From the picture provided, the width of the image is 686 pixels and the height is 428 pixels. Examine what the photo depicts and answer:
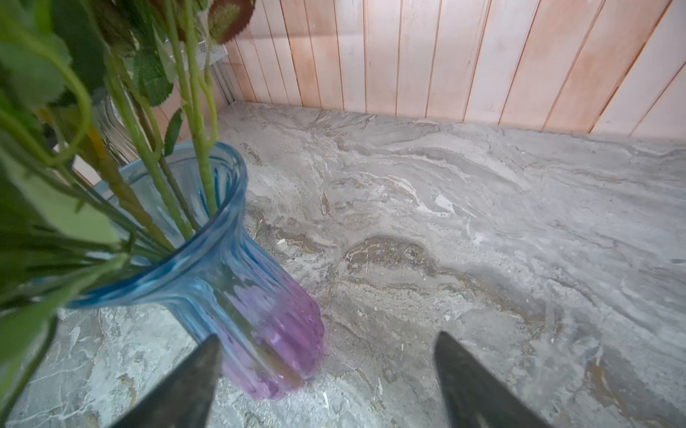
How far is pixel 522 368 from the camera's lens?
0.726ft

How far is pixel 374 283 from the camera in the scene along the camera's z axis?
0.986 feet

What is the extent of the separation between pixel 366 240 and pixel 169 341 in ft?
0.923

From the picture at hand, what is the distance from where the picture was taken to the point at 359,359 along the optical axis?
25.0cm

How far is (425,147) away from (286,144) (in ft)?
0.981

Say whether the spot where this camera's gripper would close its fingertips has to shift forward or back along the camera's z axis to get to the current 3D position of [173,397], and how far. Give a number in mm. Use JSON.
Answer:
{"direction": "back", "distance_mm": 32}

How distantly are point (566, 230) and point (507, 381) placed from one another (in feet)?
0.650

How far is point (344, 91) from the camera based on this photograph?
611 millimetres

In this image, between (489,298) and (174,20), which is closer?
(174,20)

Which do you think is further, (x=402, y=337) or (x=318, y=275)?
(x=318, y=275)

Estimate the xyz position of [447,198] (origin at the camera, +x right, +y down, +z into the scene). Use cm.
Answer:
(18.5, -1.6, 36.4)

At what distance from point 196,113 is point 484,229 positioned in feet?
1.140

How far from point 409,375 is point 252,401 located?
0.525 feet

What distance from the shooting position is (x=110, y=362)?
0.299m

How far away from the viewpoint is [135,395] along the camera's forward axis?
0.269 meters

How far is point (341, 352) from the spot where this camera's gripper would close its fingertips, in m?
0.190

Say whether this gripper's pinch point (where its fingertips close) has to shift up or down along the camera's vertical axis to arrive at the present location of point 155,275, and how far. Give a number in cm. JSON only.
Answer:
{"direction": "up", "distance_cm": 2.7}

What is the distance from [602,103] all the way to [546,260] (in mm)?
318

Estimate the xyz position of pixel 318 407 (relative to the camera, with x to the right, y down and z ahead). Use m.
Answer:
(-0.007, 0.180, 0.231)

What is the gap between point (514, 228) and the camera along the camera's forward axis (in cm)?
31.3

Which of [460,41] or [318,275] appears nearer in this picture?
[318,275]

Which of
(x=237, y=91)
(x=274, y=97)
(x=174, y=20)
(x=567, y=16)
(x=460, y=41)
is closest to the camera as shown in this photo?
(x=174, y=20)

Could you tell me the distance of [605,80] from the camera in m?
0.377

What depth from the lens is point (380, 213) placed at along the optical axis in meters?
0.370

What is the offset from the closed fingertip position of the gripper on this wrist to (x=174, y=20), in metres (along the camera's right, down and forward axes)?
(-0.071, -0.136, 0.020)

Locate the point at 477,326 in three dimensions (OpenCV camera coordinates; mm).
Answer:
(159, 115, 250)

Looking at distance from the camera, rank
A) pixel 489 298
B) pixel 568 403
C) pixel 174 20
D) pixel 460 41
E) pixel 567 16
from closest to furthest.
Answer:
pixel 174 20 → pixel 568 403 → pixel 489 298 → pixel 567 16 → pixel 460 41
